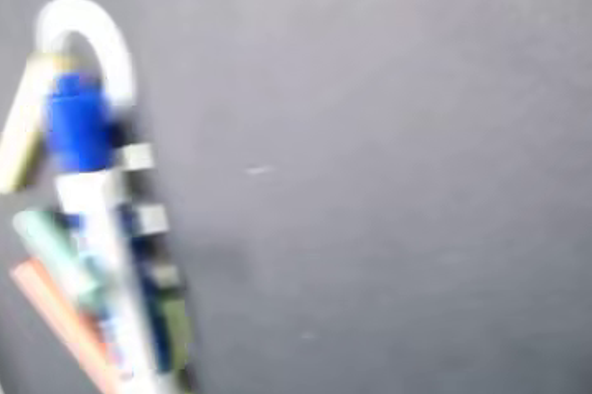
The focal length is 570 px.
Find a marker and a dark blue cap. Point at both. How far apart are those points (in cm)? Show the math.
Marker: at (89, 187), depth ≈ 17.0 cm
Dark blue cap: at (79, 112), depth ≈ 16.2 cm
Difference in the image plane ≈ 2.1 cm
Depth difference = 17.0 - 16.2 = 0.8 cm
Total distance = √(difference in the image plane² + depth difference²) = √(2.1² + 0.8²) = 2.2 cm
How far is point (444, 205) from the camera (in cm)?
11.4
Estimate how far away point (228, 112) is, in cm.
14.2
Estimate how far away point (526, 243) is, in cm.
10.6
